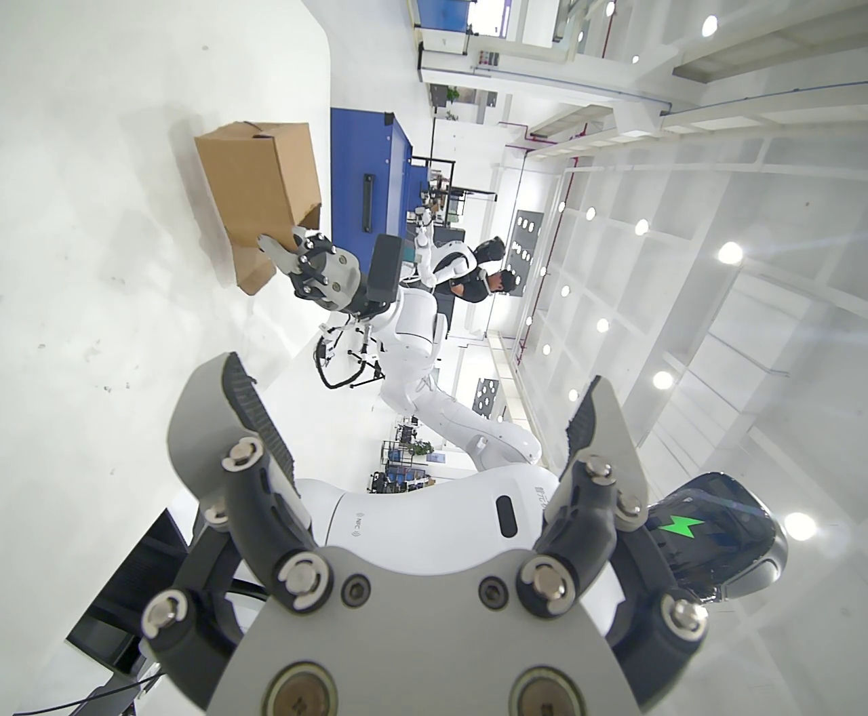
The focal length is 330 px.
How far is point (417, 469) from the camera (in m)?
6.717
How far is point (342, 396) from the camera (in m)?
4.161
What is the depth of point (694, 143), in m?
3.923
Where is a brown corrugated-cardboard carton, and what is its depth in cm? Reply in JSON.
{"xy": [260, 170], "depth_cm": 30.6}
